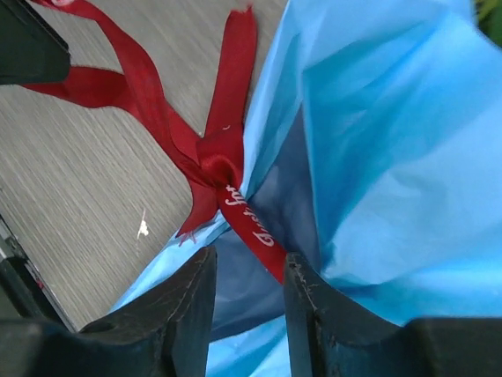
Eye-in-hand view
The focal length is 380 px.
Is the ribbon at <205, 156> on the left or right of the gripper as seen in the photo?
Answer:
Left!
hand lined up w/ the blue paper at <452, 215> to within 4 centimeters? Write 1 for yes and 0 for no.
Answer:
0
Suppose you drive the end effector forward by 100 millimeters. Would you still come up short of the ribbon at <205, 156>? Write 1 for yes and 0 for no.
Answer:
0
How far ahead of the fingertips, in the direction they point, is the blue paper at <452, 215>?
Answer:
Roughly 1.8 centimeters.
